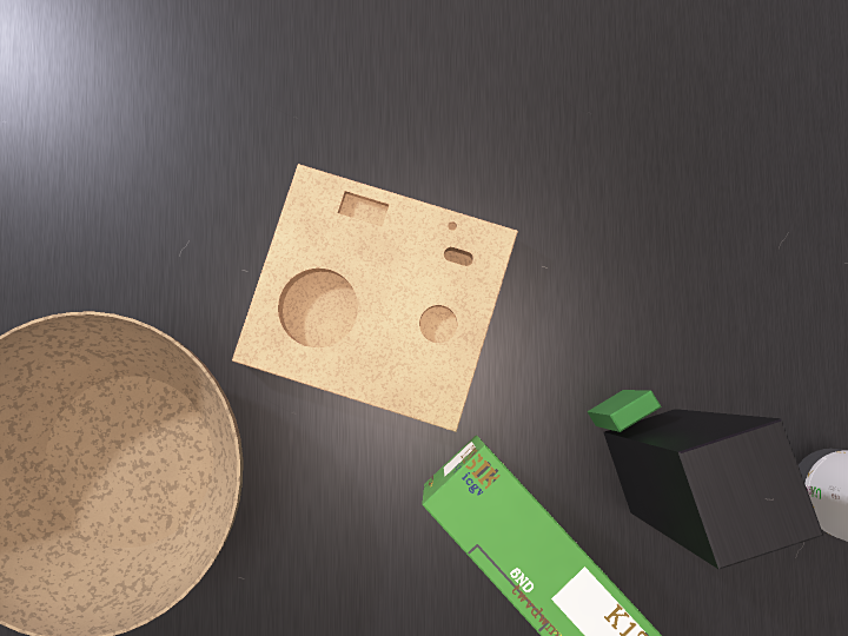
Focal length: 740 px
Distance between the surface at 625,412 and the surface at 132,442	267 mm
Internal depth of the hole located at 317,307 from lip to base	13 mm
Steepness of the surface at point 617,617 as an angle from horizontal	0 deg
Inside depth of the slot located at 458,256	11 mm
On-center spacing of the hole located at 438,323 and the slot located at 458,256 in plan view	39 mm
